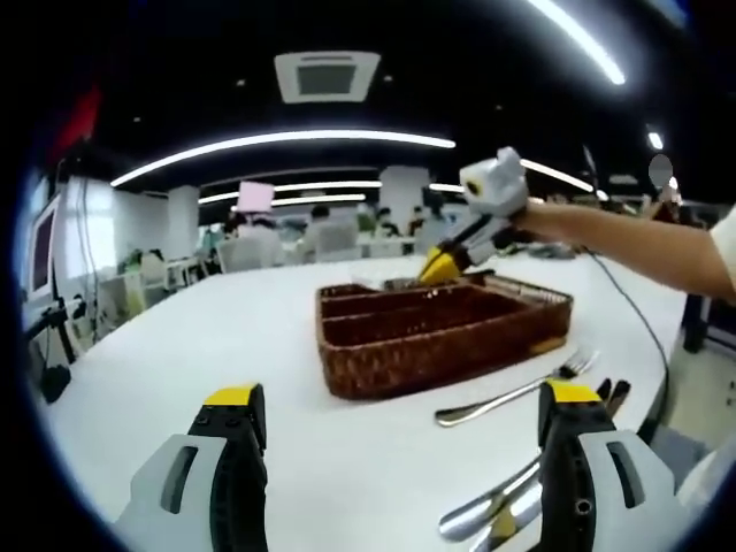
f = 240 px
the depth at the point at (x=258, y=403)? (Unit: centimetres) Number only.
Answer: 8.8
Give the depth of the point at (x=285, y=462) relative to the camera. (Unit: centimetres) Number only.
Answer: 12.3
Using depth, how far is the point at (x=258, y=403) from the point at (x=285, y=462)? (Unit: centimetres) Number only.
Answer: 8.1
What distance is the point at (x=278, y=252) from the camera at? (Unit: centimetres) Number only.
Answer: 200.0
